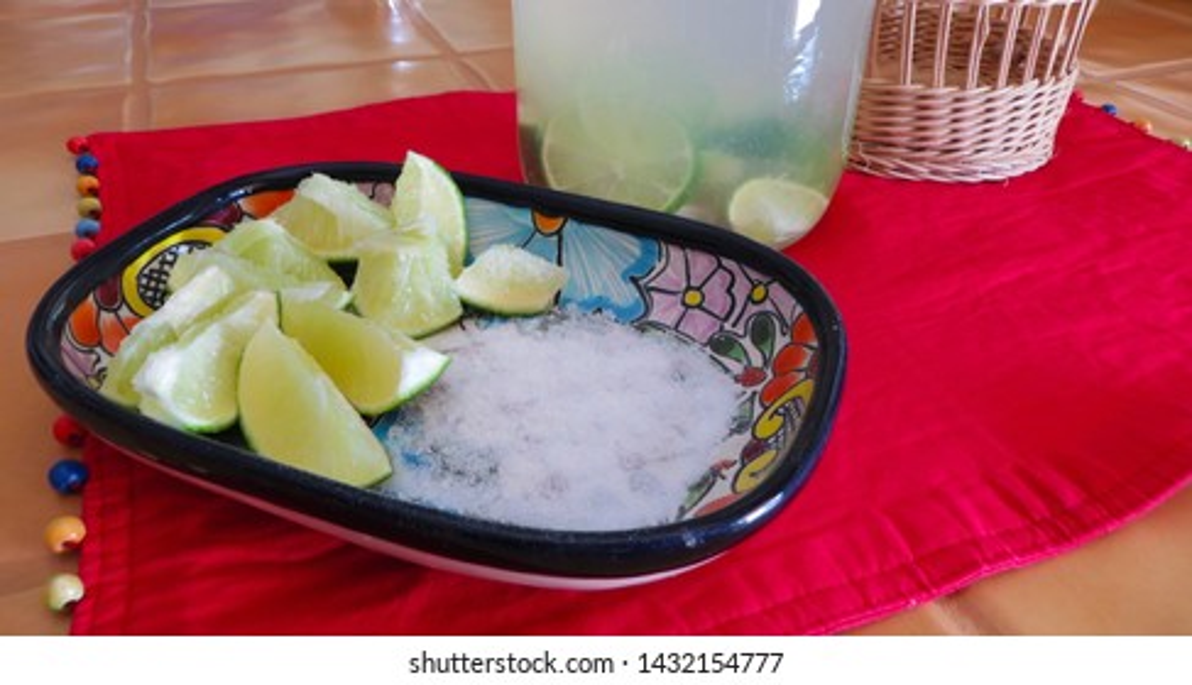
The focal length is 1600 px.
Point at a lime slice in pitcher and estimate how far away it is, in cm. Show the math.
Pixel: (620, 155)
Edge pixels: (542, 145), (693, 167)
Size in pixels = √((693 - 542)² + (167 - 145)²) = 153 px
True size ≈ 5.0 cm
Depth = focal length · true size / size in pixels = 1600 · 5.0 / 153 = 52.3 cm
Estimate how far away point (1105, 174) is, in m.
0.618
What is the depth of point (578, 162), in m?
0.534
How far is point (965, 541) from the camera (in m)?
0.427
